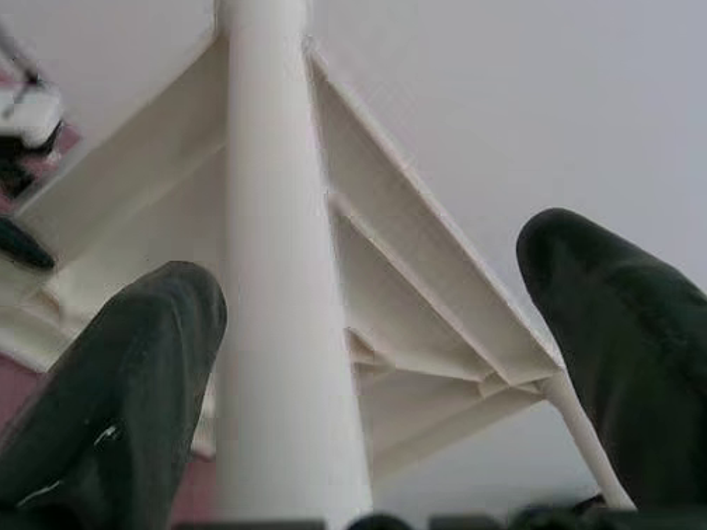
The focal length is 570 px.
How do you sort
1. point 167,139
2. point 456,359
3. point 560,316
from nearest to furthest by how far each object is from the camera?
point 560,316
point 167,139
point 456,359

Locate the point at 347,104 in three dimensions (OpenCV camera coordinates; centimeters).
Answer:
(-0.3, -8.4, 29.2)

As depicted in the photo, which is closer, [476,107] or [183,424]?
[183,424]

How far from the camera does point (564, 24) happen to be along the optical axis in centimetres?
61.0

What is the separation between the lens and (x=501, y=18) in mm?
601

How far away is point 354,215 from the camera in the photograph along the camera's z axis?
13.81 inches

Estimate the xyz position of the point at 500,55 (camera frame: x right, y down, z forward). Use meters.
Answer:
(0.162, -0.233, 0.624)

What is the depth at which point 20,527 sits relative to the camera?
0.06 metres

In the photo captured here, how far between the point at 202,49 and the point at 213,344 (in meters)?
0.22

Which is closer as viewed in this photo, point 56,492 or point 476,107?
point 56,492

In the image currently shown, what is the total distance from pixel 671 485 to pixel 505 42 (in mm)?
623

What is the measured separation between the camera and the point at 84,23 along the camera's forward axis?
1.825 ft

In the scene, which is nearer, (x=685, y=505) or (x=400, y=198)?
(x=685, y=505)

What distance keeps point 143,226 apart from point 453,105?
420mm

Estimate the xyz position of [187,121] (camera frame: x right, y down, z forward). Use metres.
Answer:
(-0.091, -0.079, 0.303)

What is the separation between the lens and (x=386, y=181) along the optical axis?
0.34 m

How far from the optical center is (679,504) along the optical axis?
0.228 ft

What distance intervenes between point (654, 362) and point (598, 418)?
0.053 ft

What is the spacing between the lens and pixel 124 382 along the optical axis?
0.209ft

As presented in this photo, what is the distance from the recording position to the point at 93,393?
62 millimetres

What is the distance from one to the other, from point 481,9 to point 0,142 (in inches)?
19.03

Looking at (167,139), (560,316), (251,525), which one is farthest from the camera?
(167,139)
